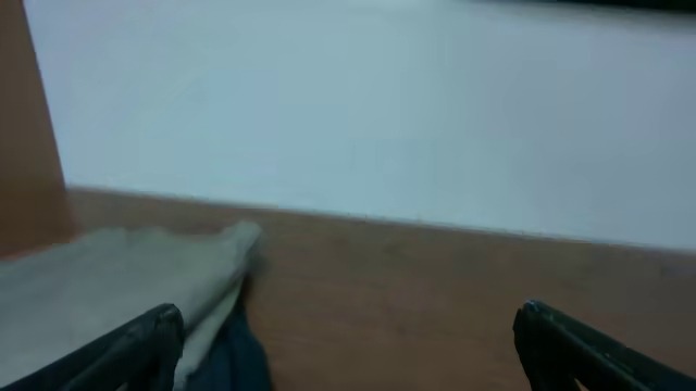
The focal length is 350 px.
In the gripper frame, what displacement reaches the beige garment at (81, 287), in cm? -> left by 25.8, down by 15.4, forward by 19.0
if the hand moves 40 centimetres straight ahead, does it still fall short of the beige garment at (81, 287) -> Nope.
